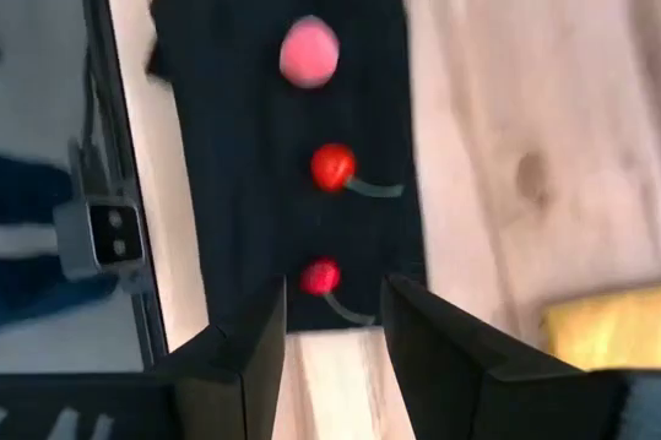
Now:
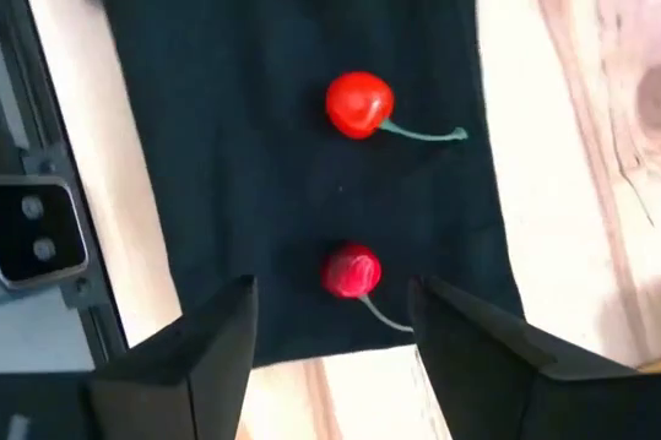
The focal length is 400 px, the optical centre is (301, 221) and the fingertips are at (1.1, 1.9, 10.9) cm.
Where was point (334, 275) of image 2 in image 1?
[308, 278]
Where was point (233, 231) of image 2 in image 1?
[246, 246]
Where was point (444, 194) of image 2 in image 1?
[386, 227]
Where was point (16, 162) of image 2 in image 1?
[105, 188]
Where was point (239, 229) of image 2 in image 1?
[250, 245]
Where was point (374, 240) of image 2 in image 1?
[339, 256]
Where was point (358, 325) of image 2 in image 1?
[321, 313]
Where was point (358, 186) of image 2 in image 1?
[329, 221]
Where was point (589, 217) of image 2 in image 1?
[483, 251]
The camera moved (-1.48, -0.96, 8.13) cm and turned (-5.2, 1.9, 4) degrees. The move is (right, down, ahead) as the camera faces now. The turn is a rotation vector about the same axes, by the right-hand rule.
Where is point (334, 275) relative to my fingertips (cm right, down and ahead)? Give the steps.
Match in image 1: (308, 278)
Lens distortion: small
Without the rotation = (308, 278) rotated by (5.2, -1.9, -4) degrees = (297, 241)
Parallax in x = 297 − 334 = -37 px
Pixels from centre = 297 − 301 = -4 px
Depth = (focal length × move right − pixels from centre × move ahead) ÷ parallax = (400 × (-1.48) − (-4) × 8.13) ÷ (-37) = (-592 − (-32.52)) ÷ (-37) = -559.48 ÷ (-37) = 15.1 cm
Right of the camera = (x − centre x) × depth ÷ focal length = (334 − 301) × 15.1 ÷ 400 = 1.2 cm
Down from the camera = (y − centre y) × depth ÷ focal length = (275 − 221) × 15.1 ÷ 400 = 2.0 cm
From the fingertips = (right, down, depth) − fingertips = (1.2, 2.0, 15.1) − (1.1, 1.9, 10.9) = (0.1, 0.1, 4.2) cm
Between the fingers? no
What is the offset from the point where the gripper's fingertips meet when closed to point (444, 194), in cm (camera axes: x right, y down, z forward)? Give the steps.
Match in image 1: (386, 227)
Lens distortion: small
Without the rotation = (386, 227) rotated by (5.2, -1.9, -4) degrees = (371, 185)
Parallax in x = 371 − 444 = -73 px
Pixels from centre = 371 − 301 = 70 px
Depth = (focal length × move right − pixels from centre × move ahead) ÷ parallax = (400 × (-1.48) − 70 × 8.13) ÷ (-73) = (-592 − 569.1) ÷ (-73) = -1161.1 ÷ (-73) = 15.9 cm
Right of the camera = (x − centre x) × depth ÷ focal length = (444 − 301) × 15.9 ÷ 400 = 5.7 cm
Down from the camera = (y − centre y) × depth ÷ focal length = (194 − 221) × 15.9 ÷ 400 = -1.1 cm
From the fingertips = (right, down, depth) − fingertips = (5.7, -1.1, 15.9) − (1.1, 1.9, 10.9) = (4.6, -3.0, 5.0) cm
Between the fingers? no
